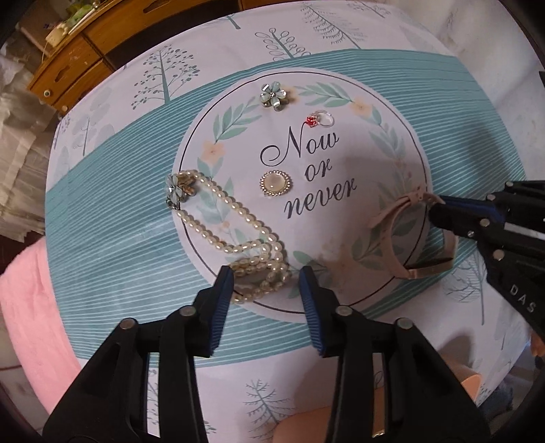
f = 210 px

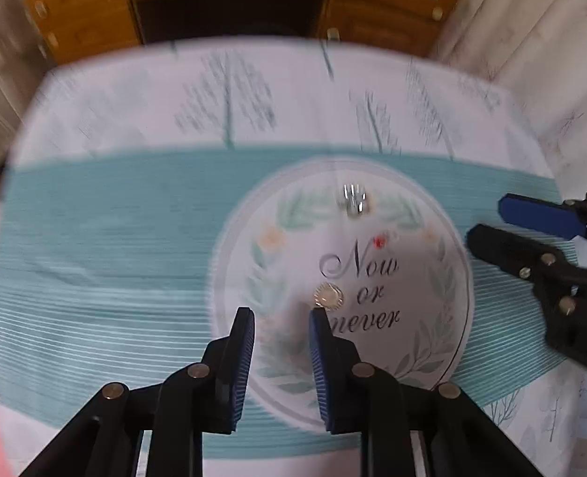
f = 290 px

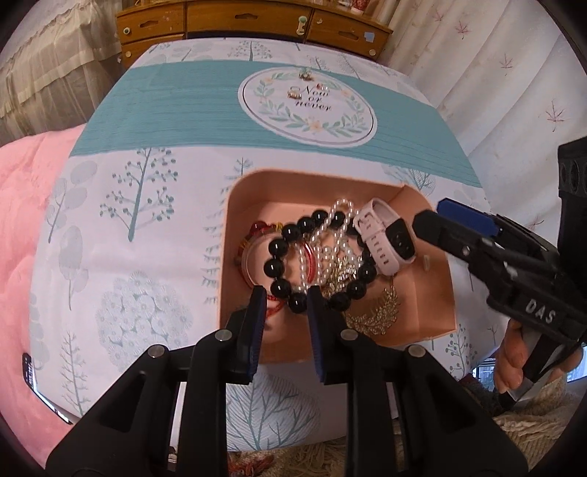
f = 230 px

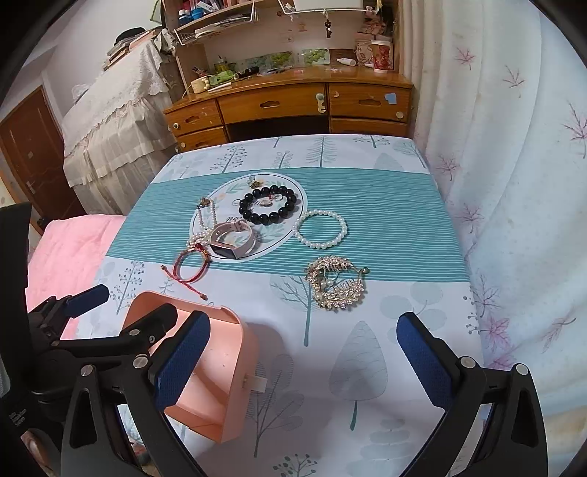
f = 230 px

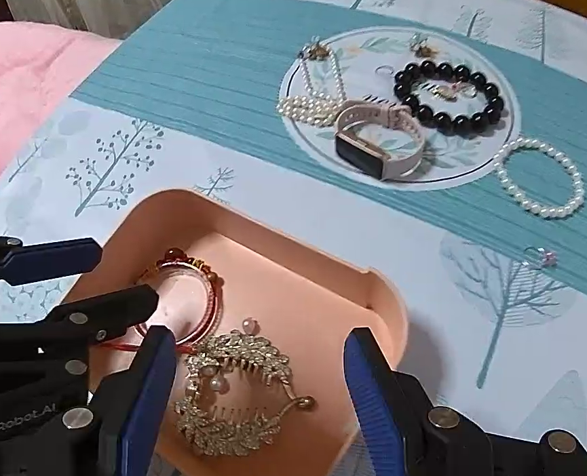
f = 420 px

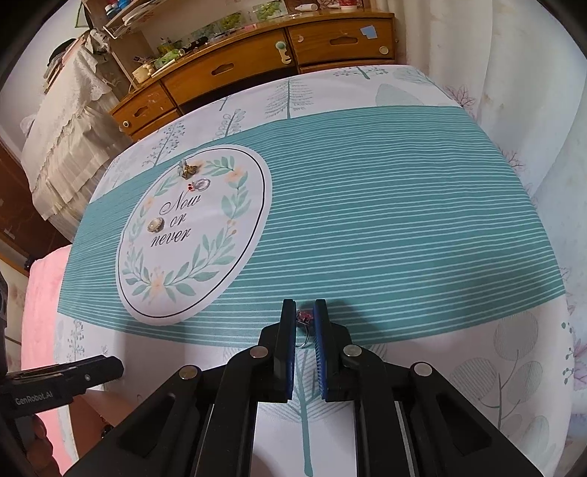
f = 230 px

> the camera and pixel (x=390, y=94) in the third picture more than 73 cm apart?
no
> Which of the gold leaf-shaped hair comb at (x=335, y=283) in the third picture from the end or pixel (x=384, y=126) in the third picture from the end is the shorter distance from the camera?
gold leaf-shaped hair comb at (x=335, y=283) in the third picture from the end
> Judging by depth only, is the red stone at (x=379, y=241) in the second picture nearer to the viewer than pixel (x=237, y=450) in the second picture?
no
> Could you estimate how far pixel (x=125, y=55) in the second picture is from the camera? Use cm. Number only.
24.5
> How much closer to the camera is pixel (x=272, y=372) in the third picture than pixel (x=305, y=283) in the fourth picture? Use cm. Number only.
13.0
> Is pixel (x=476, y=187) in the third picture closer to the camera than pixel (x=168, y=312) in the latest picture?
no
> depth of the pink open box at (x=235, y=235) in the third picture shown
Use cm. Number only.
16.8
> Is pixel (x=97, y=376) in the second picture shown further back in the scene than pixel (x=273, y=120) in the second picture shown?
no
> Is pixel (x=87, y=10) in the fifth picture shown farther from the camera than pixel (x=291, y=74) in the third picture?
yes
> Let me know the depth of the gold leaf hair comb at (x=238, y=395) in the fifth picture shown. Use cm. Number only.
22.5
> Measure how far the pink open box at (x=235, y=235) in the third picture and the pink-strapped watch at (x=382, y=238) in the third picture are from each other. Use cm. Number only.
11.1
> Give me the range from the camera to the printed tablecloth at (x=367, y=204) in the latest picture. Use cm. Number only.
15.8
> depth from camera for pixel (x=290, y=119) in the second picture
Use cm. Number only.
23.7
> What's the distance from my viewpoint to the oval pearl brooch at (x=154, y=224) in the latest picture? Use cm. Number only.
21.1
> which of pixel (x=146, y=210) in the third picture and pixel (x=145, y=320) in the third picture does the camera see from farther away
pixel (x=146, y=210) in the third picture
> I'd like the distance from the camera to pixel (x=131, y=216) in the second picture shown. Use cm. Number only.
19.4
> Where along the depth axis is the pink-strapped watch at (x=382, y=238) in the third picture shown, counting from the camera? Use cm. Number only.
16.1
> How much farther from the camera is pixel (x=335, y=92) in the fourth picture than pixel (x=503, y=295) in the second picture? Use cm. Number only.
51.8
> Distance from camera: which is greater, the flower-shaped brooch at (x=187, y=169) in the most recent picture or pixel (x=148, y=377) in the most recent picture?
flower-shaped brooch at (x=187, y=169) in the most recent picture
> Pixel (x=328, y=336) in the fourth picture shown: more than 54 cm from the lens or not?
no
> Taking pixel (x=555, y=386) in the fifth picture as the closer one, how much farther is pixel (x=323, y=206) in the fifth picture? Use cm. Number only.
8.2
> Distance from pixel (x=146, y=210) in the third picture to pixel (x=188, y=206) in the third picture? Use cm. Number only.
4.2
